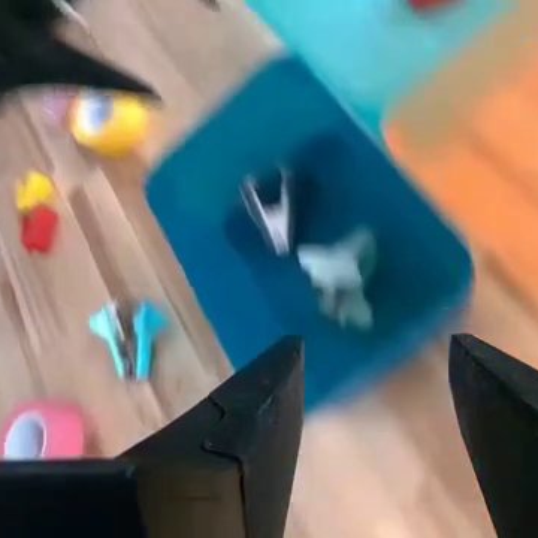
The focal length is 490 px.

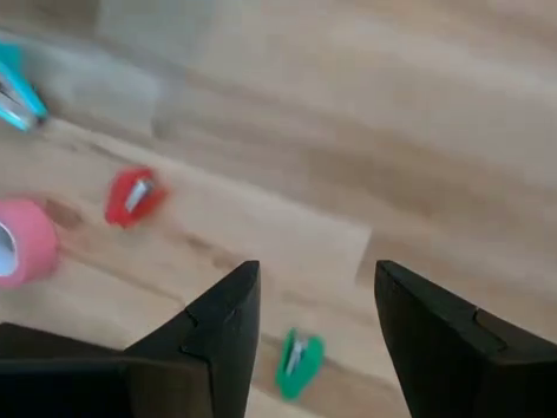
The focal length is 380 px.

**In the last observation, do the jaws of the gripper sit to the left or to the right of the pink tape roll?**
Right

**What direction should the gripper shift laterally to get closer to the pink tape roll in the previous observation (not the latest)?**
Left

